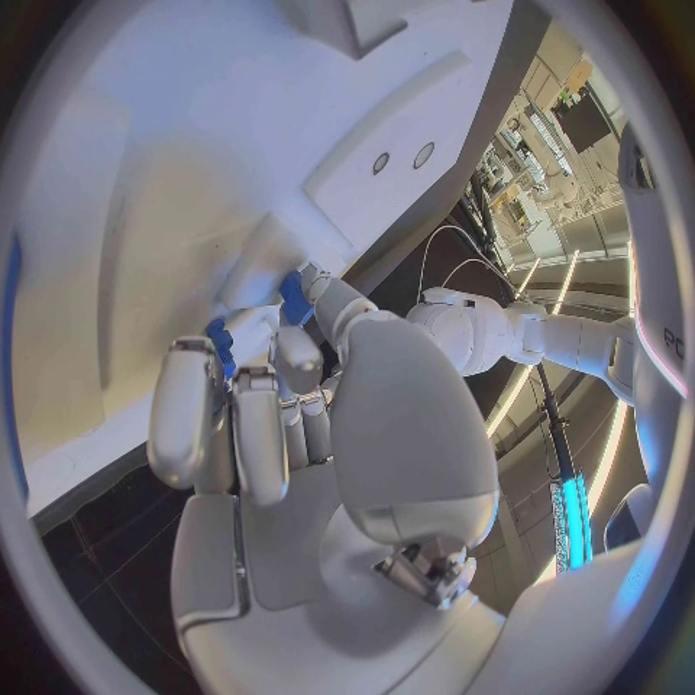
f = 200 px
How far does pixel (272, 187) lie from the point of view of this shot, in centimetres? 6.9 cm
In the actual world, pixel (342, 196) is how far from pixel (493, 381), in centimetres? 147.3 cm
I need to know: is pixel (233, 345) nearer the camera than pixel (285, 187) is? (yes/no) no
